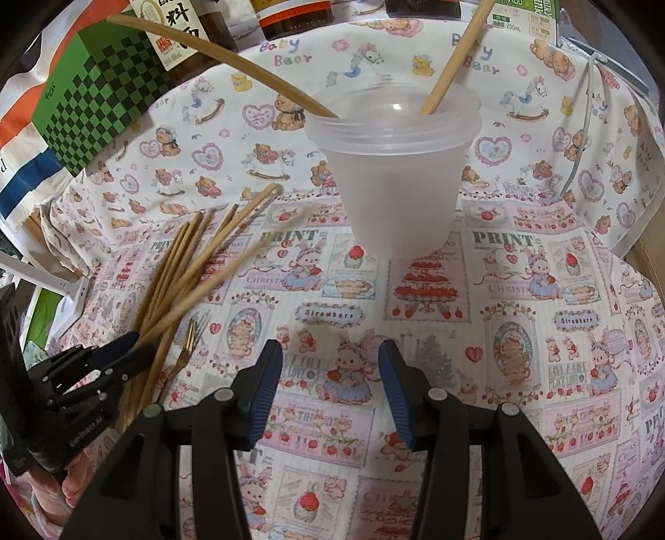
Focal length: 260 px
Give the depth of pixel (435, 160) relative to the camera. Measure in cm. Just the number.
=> 9.5
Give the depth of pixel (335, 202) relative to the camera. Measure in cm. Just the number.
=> 21.6
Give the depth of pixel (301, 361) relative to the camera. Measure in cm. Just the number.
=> 14.6
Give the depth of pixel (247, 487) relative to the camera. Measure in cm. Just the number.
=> 10.6
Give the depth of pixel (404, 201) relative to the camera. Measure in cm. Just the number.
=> 12.0
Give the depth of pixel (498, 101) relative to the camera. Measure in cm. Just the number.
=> 12.2
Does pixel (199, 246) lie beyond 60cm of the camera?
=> Nope
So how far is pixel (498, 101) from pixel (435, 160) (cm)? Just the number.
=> 11.5
